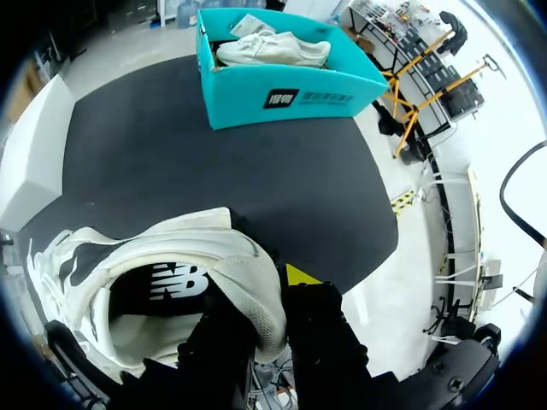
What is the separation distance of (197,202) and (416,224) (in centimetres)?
222.6

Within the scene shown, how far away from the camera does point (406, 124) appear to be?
68.50 inches

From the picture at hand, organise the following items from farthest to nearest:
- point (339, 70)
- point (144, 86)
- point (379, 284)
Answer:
point (379, 284) > point (339, 70) > point (144, 86)

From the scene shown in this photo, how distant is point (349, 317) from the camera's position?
1.154m

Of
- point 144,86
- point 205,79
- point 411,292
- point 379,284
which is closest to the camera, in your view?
point 205,79

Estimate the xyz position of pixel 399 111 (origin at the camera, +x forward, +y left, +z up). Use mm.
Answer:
(1939, -1827, 1320)

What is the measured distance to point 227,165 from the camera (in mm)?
319

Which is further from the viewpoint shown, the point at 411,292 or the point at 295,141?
the point at 411,292

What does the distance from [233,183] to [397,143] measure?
86.49 inches

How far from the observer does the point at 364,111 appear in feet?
5.413

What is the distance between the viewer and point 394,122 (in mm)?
1686

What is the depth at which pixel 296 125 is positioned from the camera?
1.250 ft

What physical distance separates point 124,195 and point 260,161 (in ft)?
0.898

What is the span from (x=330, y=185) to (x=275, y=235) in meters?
0.161

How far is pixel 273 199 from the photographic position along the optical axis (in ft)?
1.087

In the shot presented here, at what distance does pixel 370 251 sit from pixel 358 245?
0.152 feet

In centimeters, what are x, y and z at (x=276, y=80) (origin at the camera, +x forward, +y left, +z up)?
(23.6, -0.3, 18.7)

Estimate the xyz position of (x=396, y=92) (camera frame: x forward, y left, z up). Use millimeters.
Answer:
(1560, -1504, 1350)

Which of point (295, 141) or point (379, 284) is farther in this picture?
point (379, 284)

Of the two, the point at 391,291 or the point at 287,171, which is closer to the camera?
the point at 287,171

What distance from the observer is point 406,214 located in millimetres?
1556

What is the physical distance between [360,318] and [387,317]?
457mm

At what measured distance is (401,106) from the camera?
201.8cm
